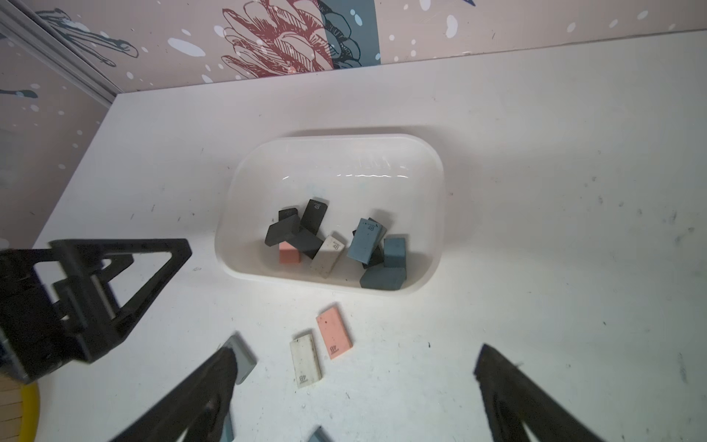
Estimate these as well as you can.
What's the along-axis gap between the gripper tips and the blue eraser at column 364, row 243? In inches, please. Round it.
Something like 7 in.
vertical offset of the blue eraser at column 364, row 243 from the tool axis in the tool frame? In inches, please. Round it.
The up/down offset of the blue eraser at column 364, row 243 from the tool axis, in the end effector's frame, is 2 in down.
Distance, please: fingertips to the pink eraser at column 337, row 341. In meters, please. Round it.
About 0.19 m from the pink eraser at column 337, row 341.
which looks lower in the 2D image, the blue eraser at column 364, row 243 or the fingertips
In the 2D image, the fingertips appear lower than the blue eraser at column 364, row 243.
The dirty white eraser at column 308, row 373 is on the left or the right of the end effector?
Pretty sure it's left.
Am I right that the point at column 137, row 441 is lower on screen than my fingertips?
Yes.
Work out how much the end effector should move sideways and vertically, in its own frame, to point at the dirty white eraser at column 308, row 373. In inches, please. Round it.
It's 2 in to the left and 7 in down.
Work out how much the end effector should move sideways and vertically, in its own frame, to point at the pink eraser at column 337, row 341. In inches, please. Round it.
To center the pink eraser at column 337, row 341 on the tool axis, the gripper moves 1 in to the left and 6 in down.
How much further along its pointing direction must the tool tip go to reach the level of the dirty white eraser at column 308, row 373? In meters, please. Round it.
About 0.10 m.
